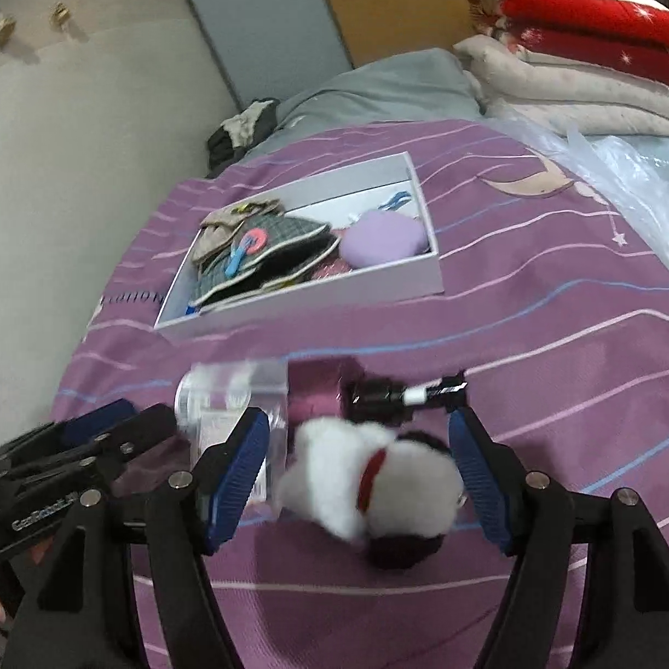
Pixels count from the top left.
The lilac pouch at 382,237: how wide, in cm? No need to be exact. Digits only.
7
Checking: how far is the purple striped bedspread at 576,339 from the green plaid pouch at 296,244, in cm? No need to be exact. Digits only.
20
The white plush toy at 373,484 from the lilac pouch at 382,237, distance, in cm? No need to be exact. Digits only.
18
